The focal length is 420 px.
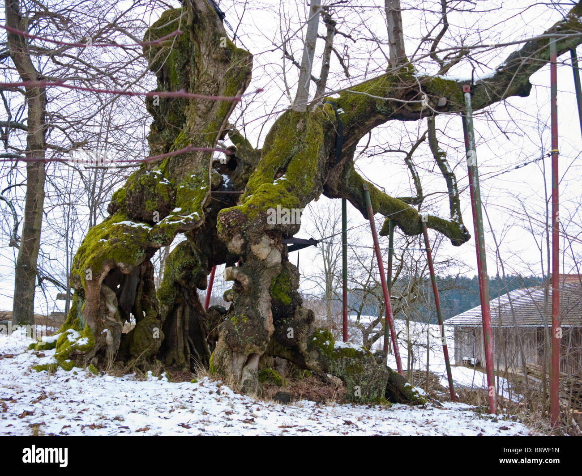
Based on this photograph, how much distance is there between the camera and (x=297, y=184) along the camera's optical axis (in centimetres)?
684

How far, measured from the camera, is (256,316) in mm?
6195

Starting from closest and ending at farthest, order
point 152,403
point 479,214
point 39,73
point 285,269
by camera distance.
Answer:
1. point 152,403
2. point 479,214
3. point 285,269
4. point 39,73

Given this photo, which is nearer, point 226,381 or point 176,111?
point 226,381

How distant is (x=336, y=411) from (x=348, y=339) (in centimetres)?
1410

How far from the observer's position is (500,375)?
1168 centimetres

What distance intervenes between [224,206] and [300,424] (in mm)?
4795

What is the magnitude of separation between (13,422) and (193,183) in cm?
439

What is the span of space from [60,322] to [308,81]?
12.0m

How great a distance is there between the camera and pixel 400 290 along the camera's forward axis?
17.6 m

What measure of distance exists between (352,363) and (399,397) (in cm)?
131

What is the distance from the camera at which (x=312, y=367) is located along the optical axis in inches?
268

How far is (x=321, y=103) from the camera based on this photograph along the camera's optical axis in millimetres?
7434

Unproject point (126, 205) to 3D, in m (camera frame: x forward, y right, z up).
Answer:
(7.25, -2.85, 0.56)

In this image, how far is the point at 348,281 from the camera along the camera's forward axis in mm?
18094

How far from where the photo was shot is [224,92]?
750 cm

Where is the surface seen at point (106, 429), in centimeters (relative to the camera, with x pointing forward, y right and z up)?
(382, -168, -175)

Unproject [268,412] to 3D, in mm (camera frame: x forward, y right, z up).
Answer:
(5027, -266, -2094)

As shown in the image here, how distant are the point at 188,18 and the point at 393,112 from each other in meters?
3.88

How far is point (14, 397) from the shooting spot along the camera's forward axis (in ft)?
15.1

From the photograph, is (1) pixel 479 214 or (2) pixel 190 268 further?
(2) pixel 190 268

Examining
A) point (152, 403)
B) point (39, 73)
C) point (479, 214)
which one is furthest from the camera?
point (39, 73)
